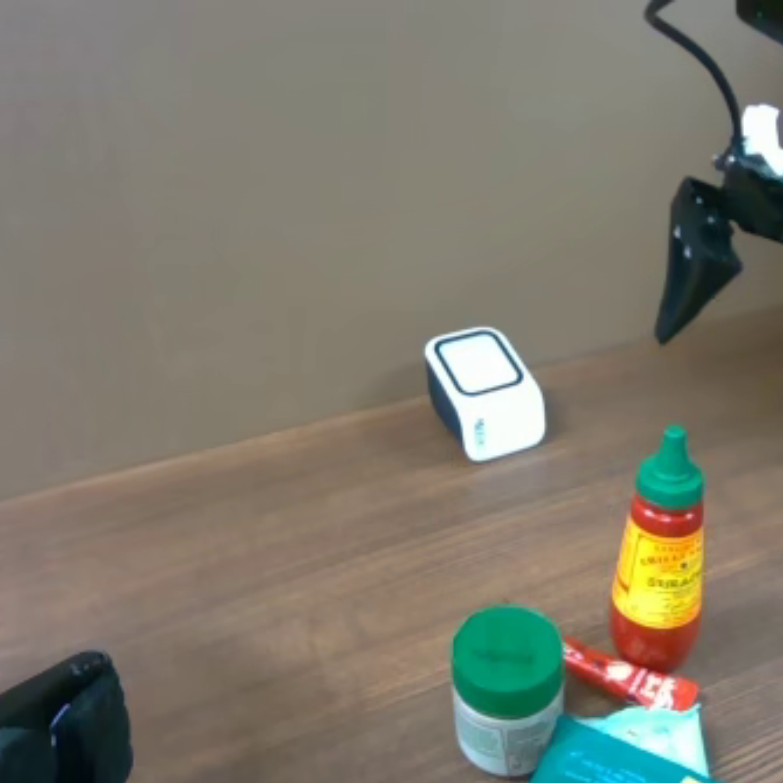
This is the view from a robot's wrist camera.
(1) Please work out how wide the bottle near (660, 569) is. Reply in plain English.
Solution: I'd put it at 4.9 cm.
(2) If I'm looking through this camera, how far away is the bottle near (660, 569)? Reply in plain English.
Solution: About 47.1 cm.
